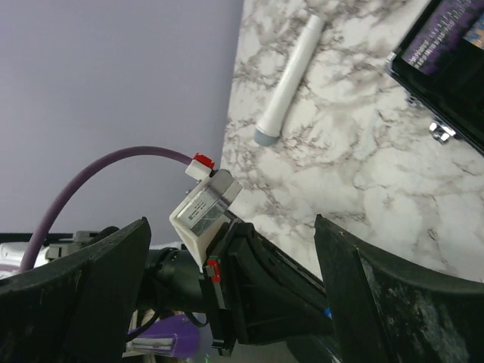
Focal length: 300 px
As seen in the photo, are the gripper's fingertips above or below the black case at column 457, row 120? Below.
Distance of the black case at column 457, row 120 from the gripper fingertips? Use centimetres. About 21.9 centimetres.
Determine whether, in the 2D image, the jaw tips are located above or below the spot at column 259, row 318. Above.
